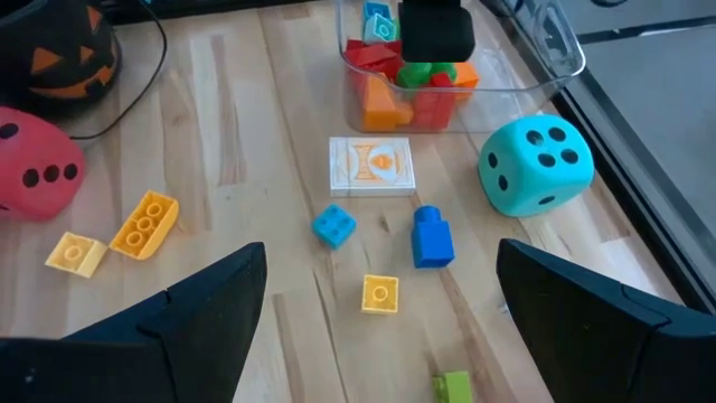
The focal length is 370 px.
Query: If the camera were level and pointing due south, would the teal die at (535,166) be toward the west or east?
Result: west
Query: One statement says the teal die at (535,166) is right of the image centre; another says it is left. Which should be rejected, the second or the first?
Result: the second
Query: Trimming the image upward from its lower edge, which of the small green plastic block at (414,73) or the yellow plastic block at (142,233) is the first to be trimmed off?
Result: the yellow plastic block
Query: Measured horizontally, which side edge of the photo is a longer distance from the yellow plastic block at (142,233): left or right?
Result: right
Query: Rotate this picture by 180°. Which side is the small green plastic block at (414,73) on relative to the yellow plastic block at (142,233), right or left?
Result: left
